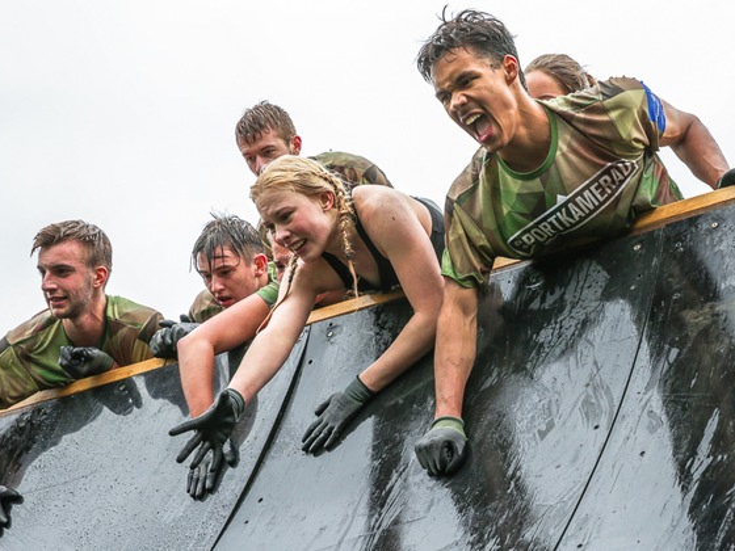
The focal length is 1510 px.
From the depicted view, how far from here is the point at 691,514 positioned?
10.3ft

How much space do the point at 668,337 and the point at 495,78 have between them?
859 mm

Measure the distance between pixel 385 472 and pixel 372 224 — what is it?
758 millimetres

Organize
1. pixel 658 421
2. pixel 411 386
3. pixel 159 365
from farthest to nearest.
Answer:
pixel 159 365 → pixel 411 386 → pixel 658 421

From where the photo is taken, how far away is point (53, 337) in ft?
18.8

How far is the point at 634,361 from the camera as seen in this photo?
373 centimetres

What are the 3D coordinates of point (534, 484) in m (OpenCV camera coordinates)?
(0.40, 0.50, 3.61)

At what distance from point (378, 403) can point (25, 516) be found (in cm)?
155

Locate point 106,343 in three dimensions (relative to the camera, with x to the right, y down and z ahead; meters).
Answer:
(-0.98, 0.25, 5.65)

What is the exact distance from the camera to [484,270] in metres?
4.22

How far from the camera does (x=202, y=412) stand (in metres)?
4.74

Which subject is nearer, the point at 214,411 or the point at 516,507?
the point at 516,507

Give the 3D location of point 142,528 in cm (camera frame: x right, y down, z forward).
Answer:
(-70, 79, 468)

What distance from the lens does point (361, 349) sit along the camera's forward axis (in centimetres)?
469

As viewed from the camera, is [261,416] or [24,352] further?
[24,352]

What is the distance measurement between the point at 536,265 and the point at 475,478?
0.80 m

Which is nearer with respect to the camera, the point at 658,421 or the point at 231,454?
the point at 658,421

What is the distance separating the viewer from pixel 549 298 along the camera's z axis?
4.18m

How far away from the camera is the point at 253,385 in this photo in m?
4.56

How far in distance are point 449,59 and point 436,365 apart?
2.71 feet

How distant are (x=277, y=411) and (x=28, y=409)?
1.47 meters

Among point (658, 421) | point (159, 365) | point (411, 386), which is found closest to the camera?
point (658, 421)

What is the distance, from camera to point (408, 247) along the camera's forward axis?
434 cm
